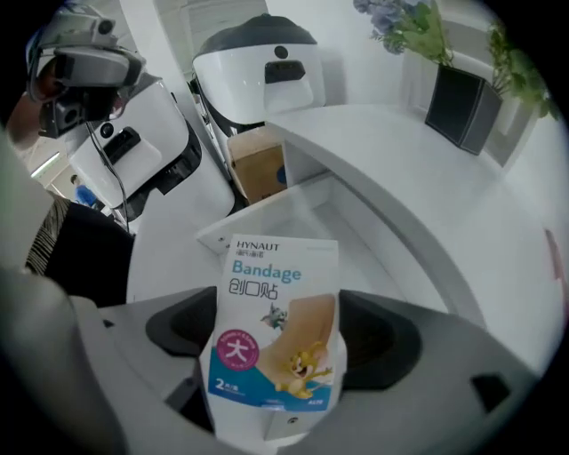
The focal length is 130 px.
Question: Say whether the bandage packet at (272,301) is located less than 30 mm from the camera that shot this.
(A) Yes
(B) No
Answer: B

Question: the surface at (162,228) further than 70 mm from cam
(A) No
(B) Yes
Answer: B

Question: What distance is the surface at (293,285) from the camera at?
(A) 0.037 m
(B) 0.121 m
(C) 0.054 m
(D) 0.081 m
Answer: D

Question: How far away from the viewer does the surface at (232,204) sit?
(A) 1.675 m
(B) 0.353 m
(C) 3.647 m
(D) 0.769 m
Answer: D

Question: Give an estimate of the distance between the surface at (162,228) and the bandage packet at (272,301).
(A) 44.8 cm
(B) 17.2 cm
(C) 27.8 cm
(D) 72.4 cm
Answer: B

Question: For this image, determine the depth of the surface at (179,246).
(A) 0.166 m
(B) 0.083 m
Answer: A

